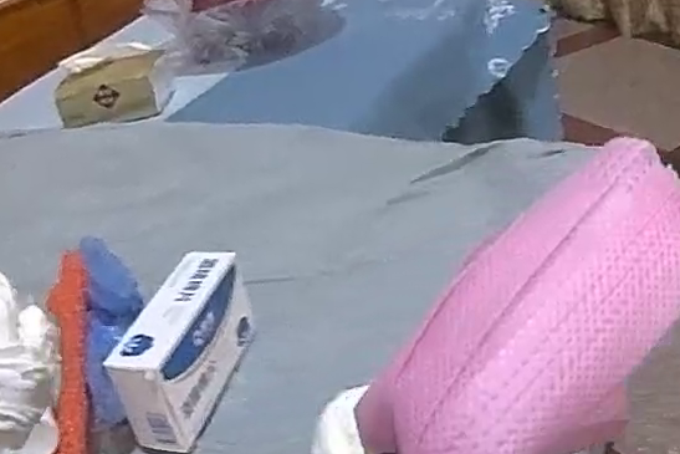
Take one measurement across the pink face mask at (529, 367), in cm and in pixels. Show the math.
Actual size ≈ 3.7 cm
Edges: (434, 308), (622, 425)
Size in pixels = √((622 - 434)² + (425 - 308)²) = 221 px
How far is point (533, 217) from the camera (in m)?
0.125
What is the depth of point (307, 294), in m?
0.474
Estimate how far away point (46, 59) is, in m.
1.362
